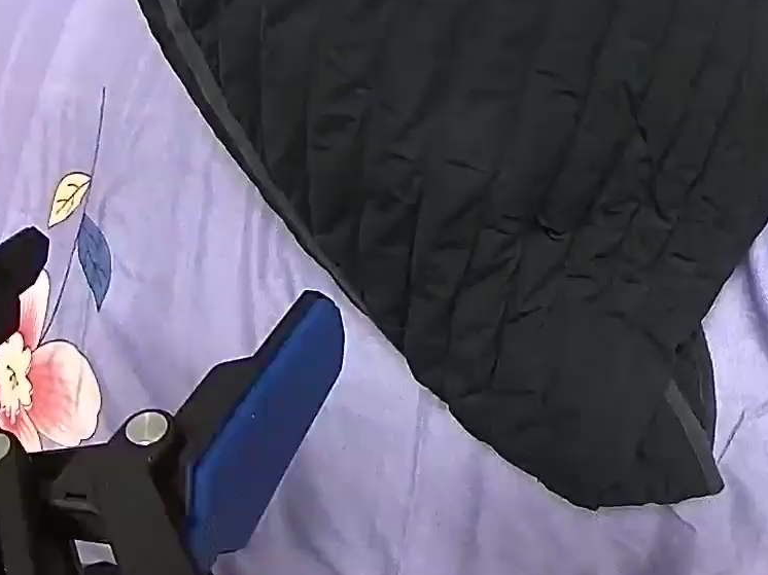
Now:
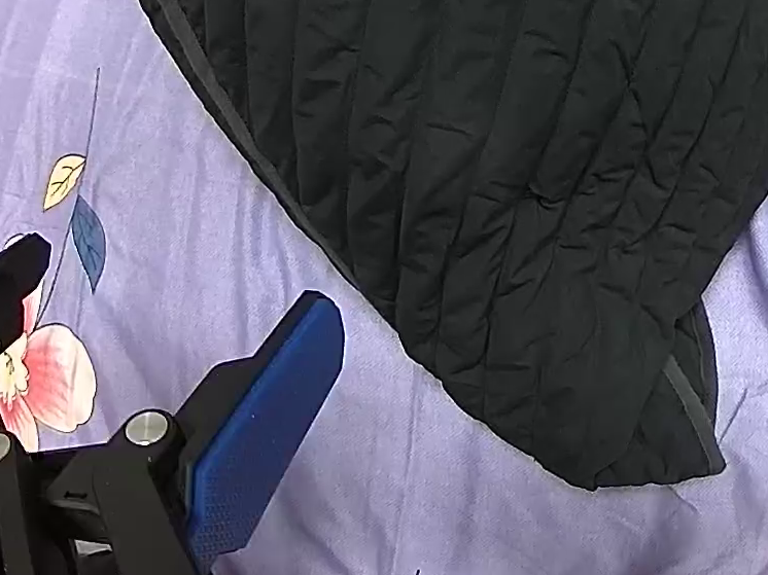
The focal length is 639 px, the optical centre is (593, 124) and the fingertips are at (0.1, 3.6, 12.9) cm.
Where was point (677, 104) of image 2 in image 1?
[682, 140]
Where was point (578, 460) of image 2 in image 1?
[580, 480]
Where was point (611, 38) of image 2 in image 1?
[620, 78]
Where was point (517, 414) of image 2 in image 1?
[522, 435]
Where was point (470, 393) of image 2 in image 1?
[477, 415]
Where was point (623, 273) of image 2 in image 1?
[626, 301]
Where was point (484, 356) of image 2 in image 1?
[491, 380]
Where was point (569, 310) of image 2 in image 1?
[575, 336]
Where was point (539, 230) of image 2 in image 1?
[547, 261]
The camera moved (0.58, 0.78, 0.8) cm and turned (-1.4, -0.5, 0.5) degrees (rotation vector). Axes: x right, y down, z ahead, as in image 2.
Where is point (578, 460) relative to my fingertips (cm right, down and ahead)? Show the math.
In image 1: (580, 480)
Lens distortion: too large to triangulate
Depth ≈ 27.7 cm
Right of the camera ≈ -0.7 cm
Down from the camera ≈ 16.2 cm
From the fingertips = (right, down, depth) − fingertips = (-0.7, 16.2, 27.7) − (0.1, 3.6, 12.9) = (-0.8, 12.6, 14.8) cm
Is that point where the fingertips would close? no
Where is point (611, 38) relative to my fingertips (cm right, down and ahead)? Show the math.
In image 1: (620, 78)
Lens distortion: small
Corrected for the turn = (620, 78) rotated by (1.4, 0.5, -0.5) degrees = (625, 62)
Parallax in y = 62 − 38 = 24 px
Pixels from centre = 62 − 124 = -62 px
Depth = (focal length × move down − pixels from centre × move ahead) ÷ parallax = (639 × 0.78 − (-62) × 0.8) ÷ 24 = (498.42 − (-49.6)) ÷ 24 = 548.02 ÷ 24 = 22.8 cm
Right of the camera = (x − centre x) × depth ÷ focal length = (611 − 593) × 22.8 ÷ 639 = 0.6 cm
Down from the camera = (y − centre y) × depth ÷ focal length = (38 − 124) × 22.8 ÷ 639 = -3.1 cm
From the fingertips = (right, down, depth) − fingertips = (0.6, -3.1, 22.8) − (0.1, 3.6, 12.9) = (0.5, -6.7, 9.9) cm
Is that point where the fingertips would close? no
